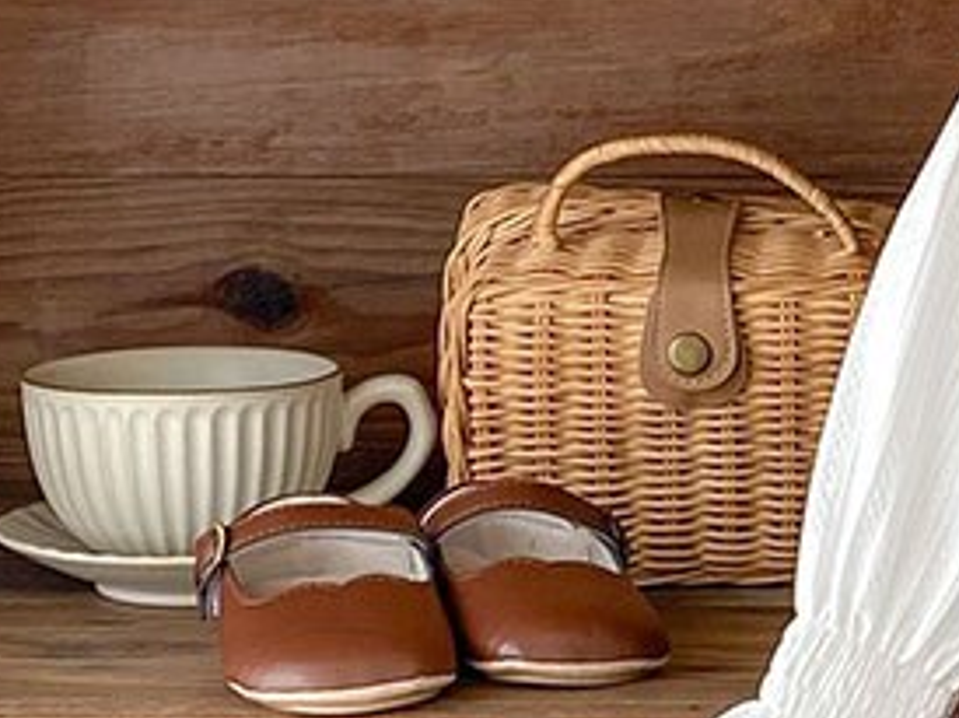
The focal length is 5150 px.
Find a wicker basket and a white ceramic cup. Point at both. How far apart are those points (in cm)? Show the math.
Wicker basket: pixel (656, 348), depth ~ 156.6 cm
White ceramic cup: pixel (201, 439), depth ~ 157.7 cm
Difference in the image plane ~ 14.3 cm
Depth difference = 157.7 - 156.6 = 1.1 cm
Straight-line distance = sqrt(difference in the image plane**2 + depth difference**2) = sqrt(14.3**2 + 1.1**2) = 14.3 cm
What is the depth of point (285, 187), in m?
1.717
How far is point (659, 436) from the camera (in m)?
1.576
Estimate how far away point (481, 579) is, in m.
1.488
